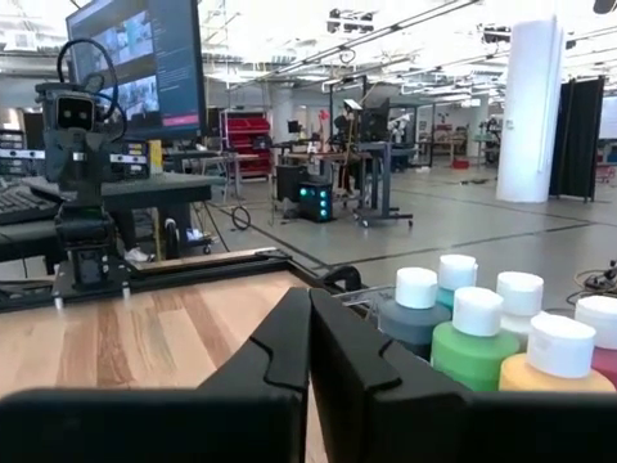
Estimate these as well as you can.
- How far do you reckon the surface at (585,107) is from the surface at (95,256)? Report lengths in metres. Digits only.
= 7.3
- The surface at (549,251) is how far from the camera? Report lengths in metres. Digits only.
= 4.1
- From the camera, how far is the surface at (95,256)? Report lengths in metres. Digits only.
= 0.7
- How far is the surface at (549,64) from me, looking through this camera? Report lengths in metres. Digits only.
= 6.0
